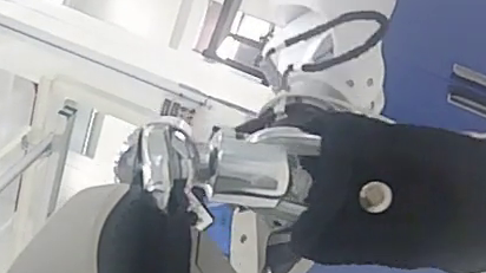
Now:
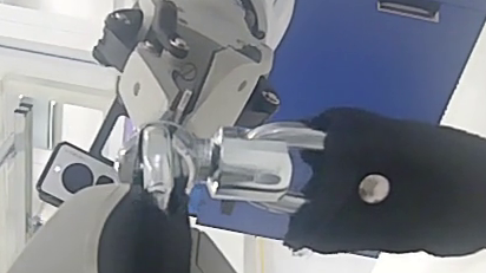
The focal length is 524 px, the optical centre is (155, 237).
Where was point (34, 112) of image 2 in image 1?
[77, 117]
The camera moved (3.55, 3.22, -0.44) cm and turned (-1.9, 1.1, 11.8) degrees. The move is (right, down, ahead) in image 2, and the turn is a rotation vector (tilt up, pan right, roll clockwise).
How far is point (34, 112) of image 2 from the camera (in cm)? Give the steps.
In image 1: (77, 117)
Lens distortion: small
Corrected for the turn = (77, 117) rotated by (1.9, -1.1, -11.8) degrees = (41, 118)
Shift in x = 41 − 34 = 7 px, too small to triangulate
Depth ≈ 537.2 cm
